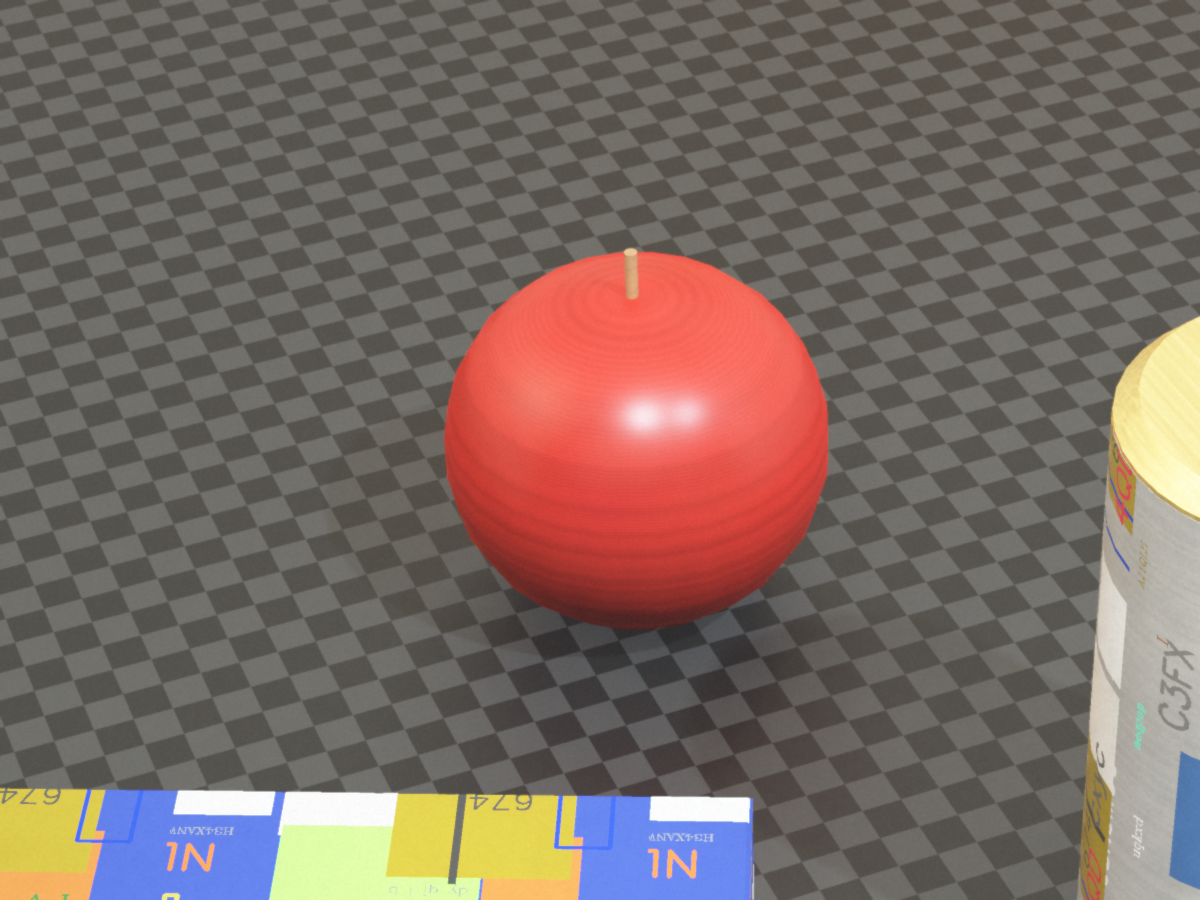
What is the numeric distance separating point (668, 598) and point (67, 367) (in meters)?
0.178

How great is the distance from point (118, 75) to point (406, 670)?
24.6 centimetres

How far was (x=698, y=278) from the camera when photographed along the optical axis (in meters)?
0.687

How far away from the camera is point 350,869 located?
1.698 ft

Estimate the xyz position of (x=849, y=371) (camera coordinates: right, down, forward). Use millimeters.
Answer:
(55, -17, 777)

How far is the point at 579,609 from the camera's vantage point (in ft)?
2.250

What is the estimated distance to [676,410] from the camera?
0.664 m

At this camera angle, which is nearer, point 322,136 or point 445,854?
point 445,854

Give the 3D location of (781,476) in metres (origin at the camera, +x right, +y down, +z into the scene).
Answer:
(0.035, 0.005, 0.675)

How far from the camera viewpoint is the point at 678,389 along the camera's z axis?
66.5 cm

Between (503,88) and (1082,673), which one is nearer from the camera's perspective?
(1082,673)

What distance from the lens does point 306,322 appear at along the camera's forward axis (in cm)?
79.8

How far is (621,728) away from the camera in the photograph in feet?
2.250

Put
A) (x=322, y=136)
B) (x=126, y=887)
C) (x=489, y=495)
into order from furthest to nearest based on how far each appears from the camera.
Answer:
(x=322, y=136) → (x=489, y=495) → (x=126, y=887)

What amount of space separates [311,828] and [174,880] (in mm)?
22

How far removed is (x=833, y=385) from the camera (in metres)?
0.773

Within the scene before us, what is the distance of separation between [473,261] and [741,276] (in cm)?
6.3

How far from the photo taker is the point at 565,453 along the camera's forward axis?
66.5 centimetres

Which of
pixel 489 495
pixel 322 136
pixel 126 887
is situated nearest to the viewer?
pixel 126 887

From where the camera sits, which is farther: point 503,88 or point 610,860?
point 503,88

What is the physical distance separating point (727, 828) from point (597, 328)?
17.2cm

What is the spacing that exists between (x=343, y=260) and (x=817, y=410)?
0.558ft

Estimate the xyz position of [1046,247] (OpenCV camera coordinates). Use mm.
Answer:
(104, -47, 812)
